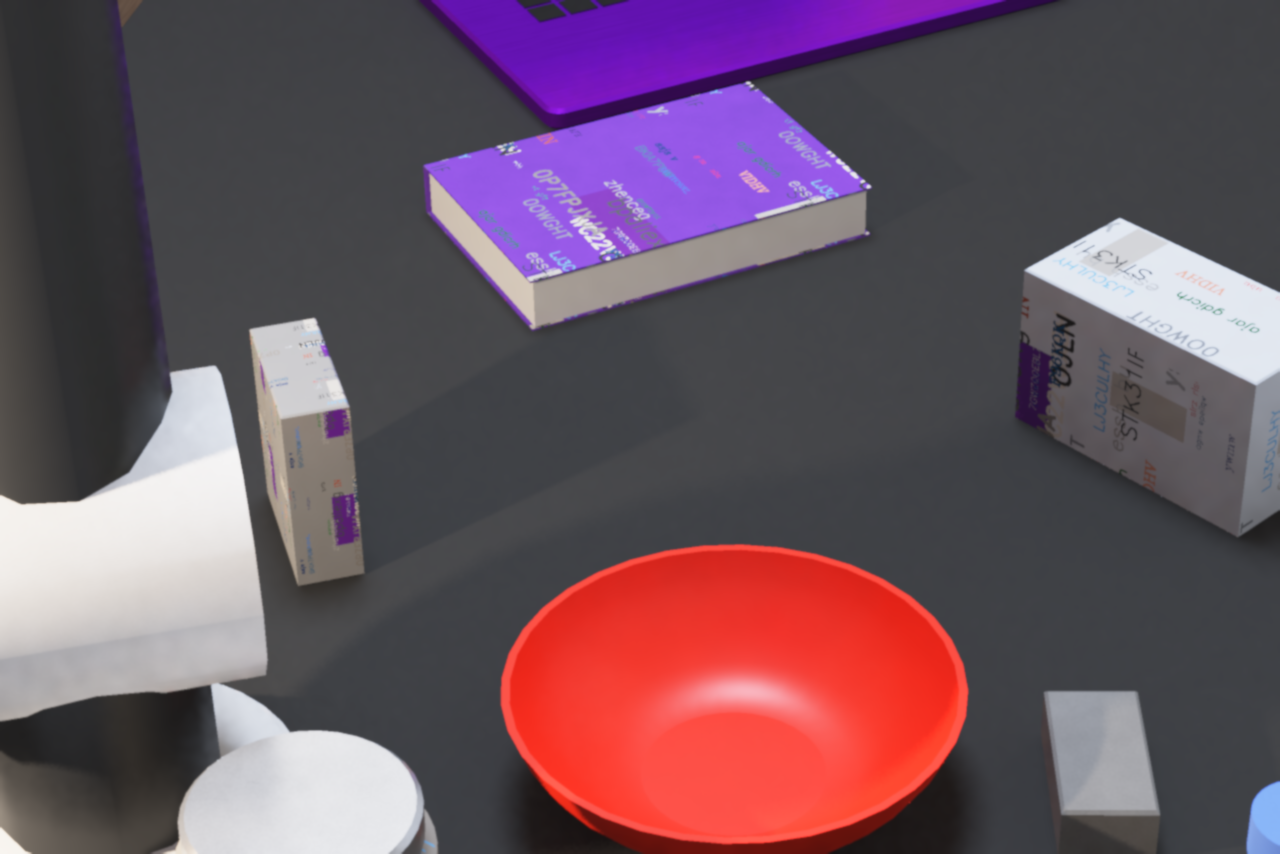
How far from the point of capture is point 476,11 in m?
1.59

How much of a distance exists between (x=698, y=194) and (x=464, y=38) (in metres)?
0.24

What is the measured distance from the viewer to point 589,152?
1.43 m

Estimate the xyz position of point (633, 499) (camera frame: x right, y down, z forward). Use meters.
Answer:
(-0.003, 0.031, 1.234)

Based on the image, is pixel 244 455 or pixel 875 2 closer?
pixel 244 455

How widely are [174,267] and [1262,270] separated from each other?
1.688ft

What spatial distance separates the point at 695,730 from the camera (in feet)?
3.62

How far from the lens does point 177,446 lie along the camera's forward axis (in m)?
0.94

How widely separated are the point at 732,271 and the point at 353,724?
358 millimetres

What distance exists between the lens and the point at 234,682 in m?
1.14

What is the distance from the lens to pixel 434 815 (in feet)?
3.52

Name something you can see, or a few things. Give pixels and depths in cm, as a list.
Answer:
- block (1099, 773): 105.2 cm
- bowl (734, 701): 111.7 cm

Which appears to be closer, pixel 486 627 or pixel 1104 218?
pixel 486 627

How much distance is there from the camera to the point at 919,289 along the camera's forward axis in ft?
4.49

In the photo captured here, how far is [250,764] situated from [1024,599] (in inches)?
14.24

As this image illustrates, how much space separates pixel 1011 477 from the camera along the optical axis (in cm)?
124.2

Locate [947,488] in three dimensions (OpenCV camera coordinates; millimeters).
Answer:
(130, 26, 1236)

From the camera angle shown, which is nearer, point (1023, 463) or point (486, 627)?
point (486, 627)
